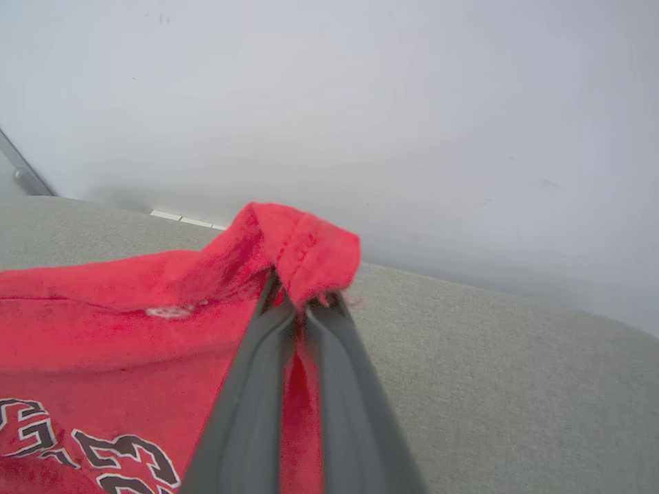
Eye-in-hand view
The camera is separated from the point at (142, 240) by 521 mm.
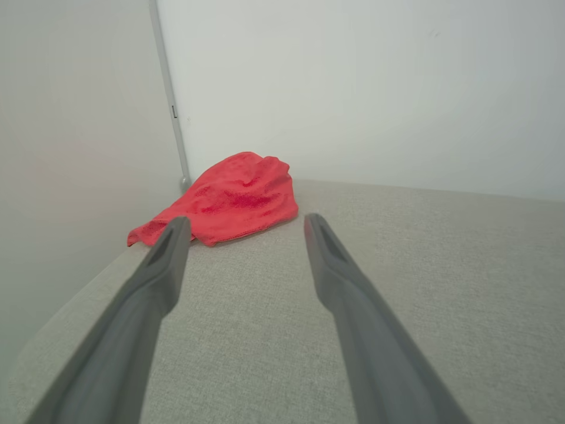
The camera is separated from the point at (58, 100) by 498 mm.
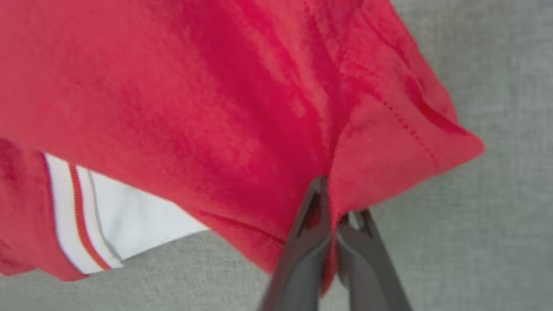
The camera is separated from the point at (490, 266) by 114 mm.
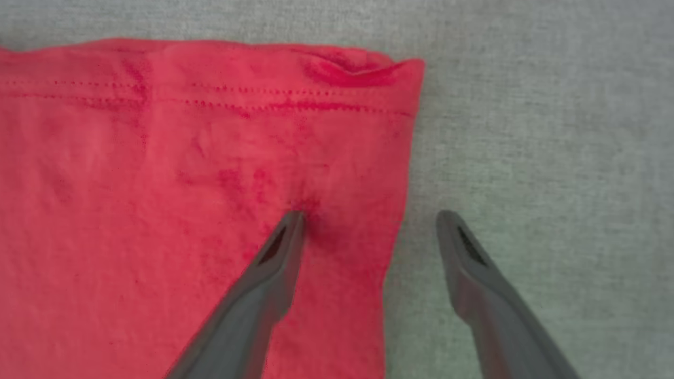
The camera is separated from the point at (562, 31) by 127 mm.
